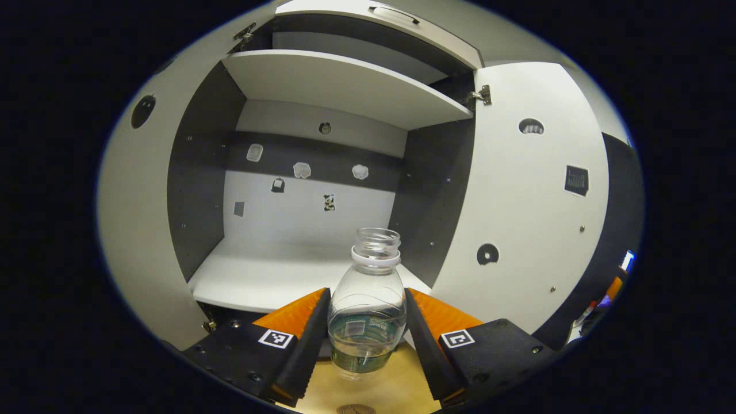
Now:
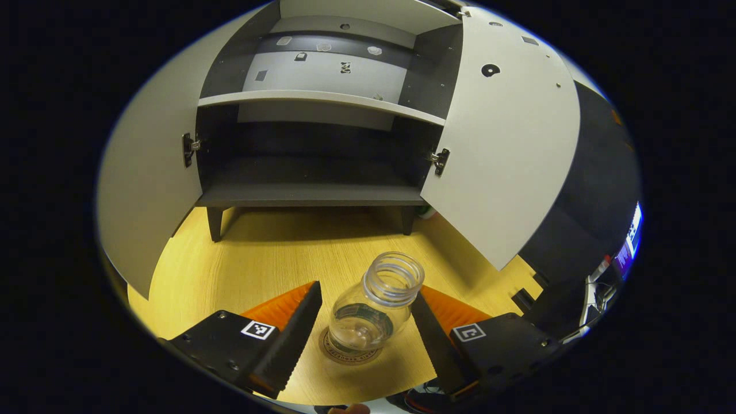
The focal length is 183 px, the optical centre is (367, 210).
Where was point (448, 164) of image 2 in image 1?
hidden
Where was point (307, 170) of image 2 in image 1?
hidden
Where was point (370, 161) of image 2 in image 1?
hidden
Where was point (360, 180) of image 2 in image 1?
hidden
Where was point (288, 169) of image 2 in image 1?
hidden
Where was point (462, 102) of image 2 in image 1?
[448, 286]
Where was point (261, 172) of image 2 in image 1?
hidden
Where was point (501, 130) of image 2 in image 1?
hidden
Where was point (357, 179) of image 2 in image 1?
hidden
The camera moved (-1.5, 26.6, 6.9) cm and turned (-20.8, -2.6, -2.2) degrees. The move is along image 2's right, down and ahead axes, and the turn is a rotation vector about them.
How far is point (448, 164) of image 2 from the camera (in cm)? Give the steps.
In image 1: hidden, so can't triangulate
Depth by eye ≈ 28.6 cm
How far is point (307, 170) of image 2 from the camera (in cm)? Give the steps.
In image 1: hidden, so can't triangulate
Depth by eye ≈ 37.3 cm
